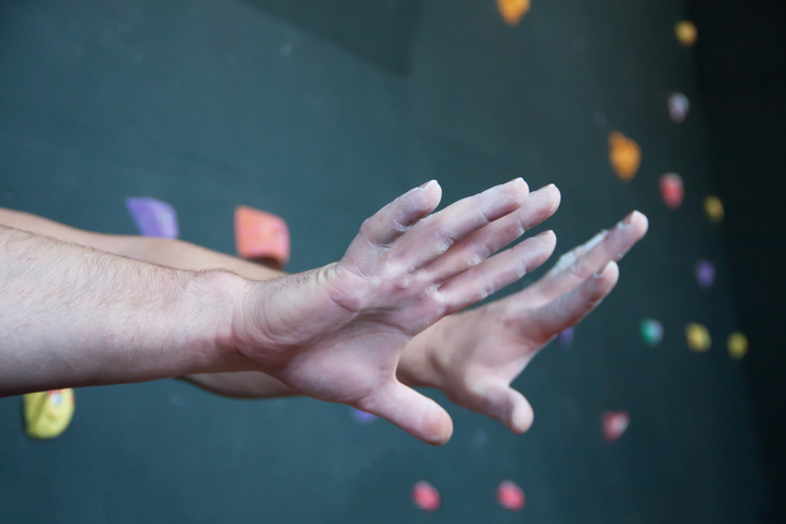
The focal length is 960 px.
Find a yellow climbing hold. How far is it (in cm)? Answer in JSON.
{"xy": [48, 412], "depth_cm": 154.5}
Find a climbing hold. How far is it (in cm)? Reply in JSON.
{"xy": [262, 237], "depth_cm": 189.3}
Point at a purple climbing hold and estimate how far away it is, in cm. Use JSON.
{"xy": [153, 217], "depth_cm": 174.2}
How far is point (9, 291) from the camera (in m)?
1.103
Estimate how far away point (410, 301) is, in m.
1.141
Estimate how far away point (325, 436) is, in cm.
197.7
